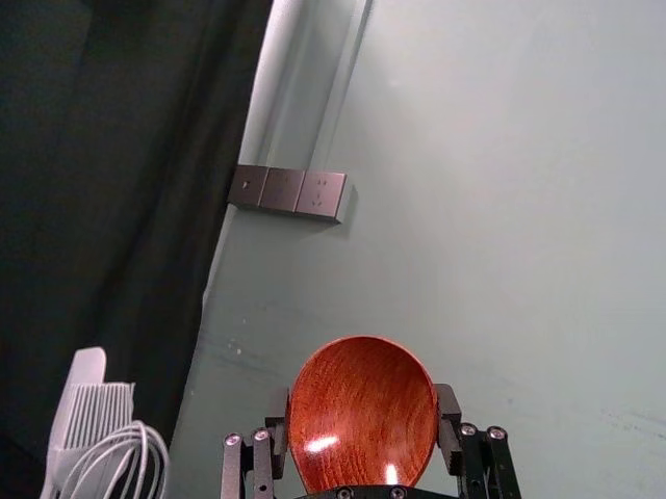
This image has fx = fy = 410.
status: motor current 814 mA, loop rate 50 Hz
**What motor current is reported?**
814 mA

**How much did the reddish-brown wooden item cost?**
Can't tell from the photo.

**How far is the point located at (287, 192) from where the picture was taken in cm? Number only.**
78.9

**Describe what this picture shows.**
A black gripper holds a shiny reddish-brown wooden, rounded object in front of a pale grey-green wall with electrical outlets, with a dark curtain and a bundle of white cable on the left.

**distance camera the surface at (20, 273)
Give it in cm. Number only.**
64.9

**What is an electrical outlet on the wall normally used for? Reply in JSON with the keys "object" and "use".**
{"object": "electrical outlet", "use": "plugging in devices to supply them with power"}

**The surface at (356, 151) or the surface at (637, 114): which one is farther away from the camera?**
surface at (356, 151)

